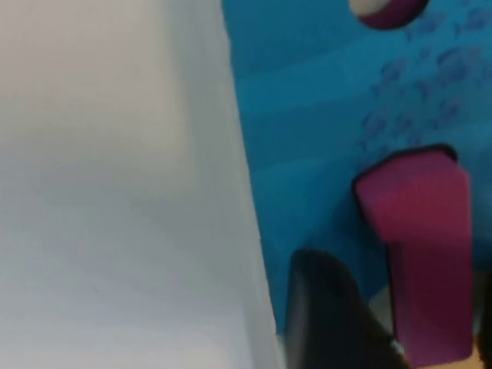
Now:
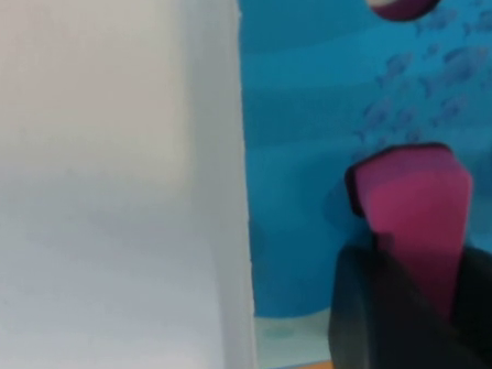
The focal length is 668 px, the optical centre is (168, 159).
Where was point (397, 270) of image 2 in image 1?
on the gripper
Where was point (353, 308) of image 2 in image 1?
on the gripper
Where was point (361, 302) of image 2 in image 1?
on the gripper
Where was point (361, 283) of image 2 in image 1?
on the gripper
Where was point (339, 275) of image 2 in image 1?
moved
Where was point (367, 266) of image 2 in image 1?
on the gripper
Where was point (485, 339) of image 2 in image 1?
on the gripper
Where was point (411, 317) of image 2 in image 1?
on the gripper
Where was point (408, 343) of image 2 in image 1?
on the gripper
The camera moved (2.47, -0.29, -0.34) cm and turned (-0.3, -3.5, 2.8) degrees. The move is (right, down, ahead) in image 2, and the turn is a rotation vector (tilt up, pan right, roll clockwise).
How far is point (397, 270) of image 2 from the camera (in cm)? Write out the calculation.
Same point in image 1: it moves with the camera, so can't triangulate
Depth ≈ 10.4 cm
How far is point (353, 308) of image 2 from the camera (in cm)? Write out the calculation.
Same point in image 1: it moves with the camera, so can't triangulate
Depth ≈ 10.4 cm
